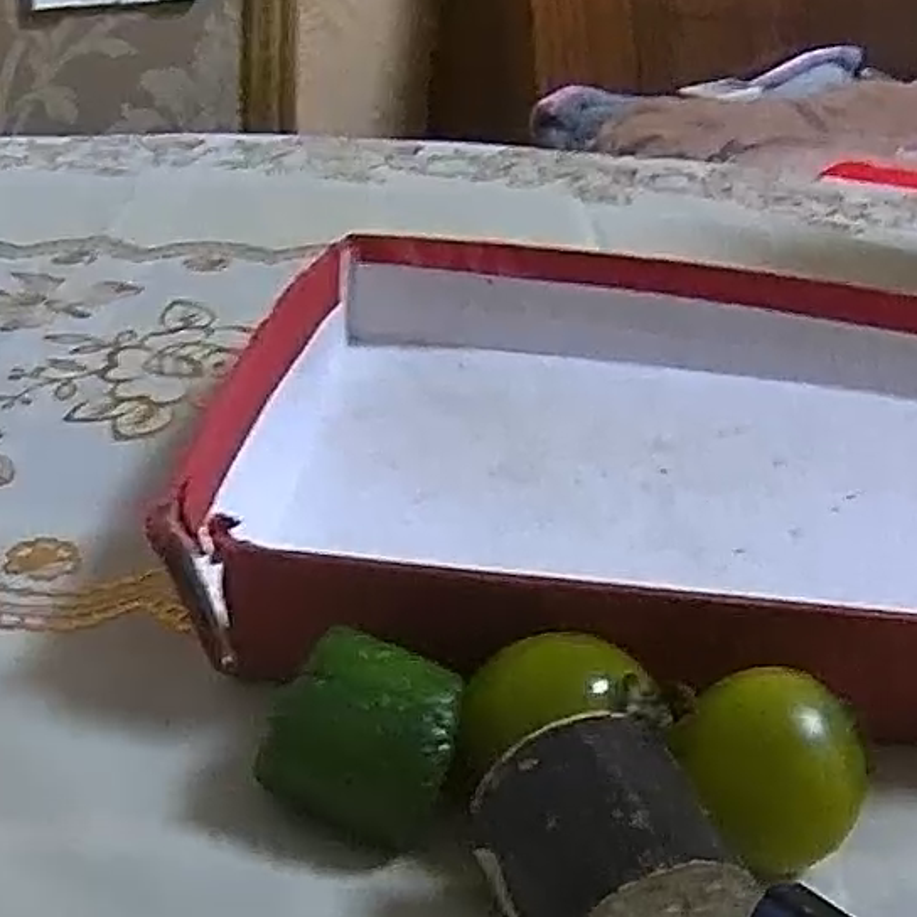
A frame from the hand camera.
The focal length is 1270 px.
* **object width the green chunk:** 3.0 cm
